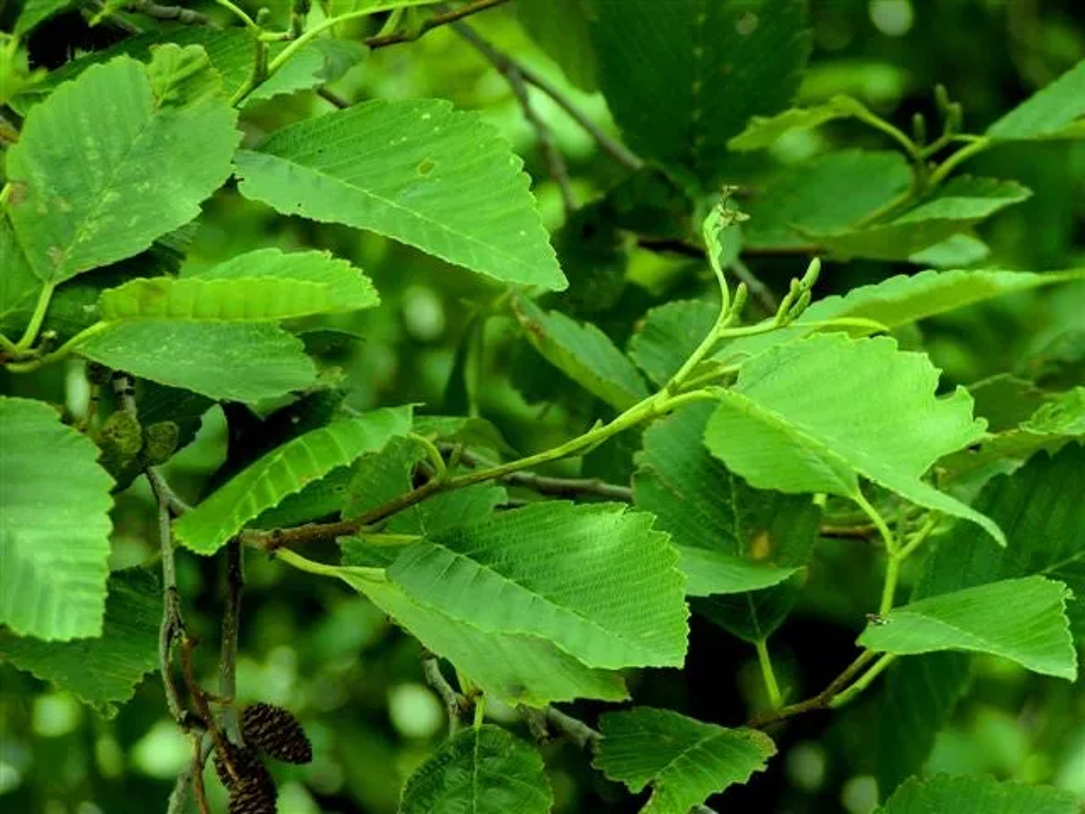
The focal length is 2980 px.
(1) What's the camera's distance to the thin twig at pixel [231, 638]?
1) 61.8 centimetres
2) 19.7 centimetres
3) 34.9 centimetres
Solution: 1) 61.8 centimetres
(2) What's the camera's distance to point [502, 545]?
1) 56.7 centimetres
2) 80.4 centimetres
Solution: 1) 56.7 centimetres
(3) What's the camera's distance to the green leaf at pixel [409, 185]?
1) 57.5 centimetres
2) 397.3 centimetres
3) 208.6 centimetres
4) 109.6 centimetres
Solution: 1) 57.5 centimetres
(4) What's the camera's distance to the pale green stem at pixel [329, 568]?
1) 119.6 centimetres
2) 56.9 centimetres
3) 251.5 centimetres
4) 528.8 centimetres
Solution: 2) 56.9 centimetres
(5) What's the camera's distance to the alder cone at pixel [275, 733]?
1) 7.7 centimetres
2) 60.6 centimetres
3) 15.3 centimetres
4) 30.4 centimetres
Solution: 2) 60.6 centimetres
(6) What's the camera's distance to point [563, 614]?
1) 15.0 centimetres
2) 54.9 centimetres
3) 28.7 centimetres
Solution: 2) 54.9 centimetres
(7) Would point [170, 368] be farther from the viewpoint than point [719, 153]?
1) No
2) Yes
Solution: 1) No
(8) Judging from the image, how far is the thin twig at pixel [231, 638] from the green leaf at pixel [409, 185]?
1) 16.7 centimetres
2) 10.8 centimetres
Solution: 2) 10.8 centimetres
